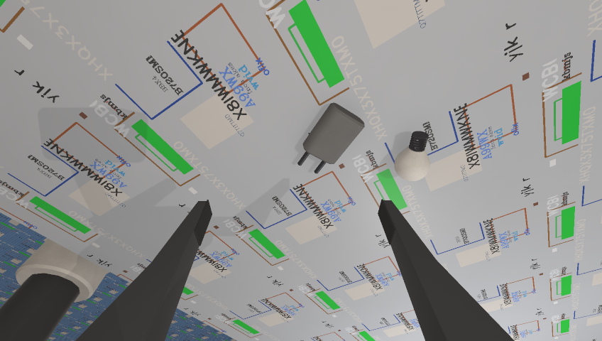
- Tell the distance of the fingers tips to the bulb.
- 13.0 cm
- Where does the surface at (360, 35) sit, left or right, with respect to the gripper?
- Right
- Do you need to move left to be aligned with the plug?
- Nope
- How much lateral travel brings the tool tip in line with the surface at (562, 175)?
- Right: 28.5 cm
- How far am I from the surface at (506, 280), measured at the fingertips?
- 42.4 cm
